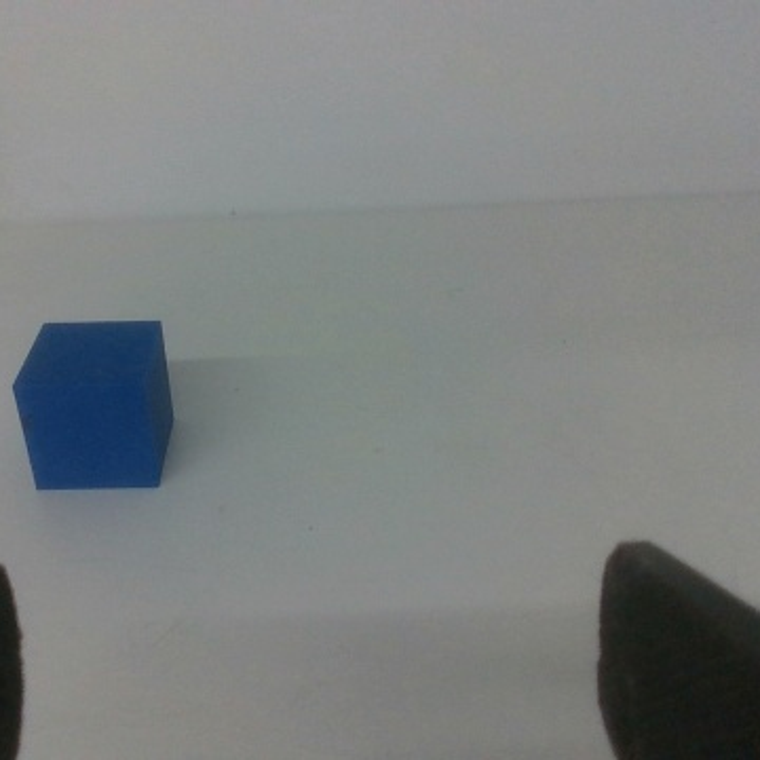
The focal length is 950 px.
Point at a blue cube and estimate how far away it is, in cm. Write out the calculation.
Location: (91, 381)
Edges: (90, 324), (95, 487)
Size in the image = √((95 - 90)² + (487 - 324)²) = 163 px
Physical size ≈ 6.7 cm
Depth = focal length × physical size / size in the image = 950 × 6.7 / 163 = 39.0 cm
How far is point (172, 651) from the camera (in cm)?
31.8
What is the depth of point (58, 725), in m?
0.295
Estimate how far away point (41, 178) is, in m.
0.618
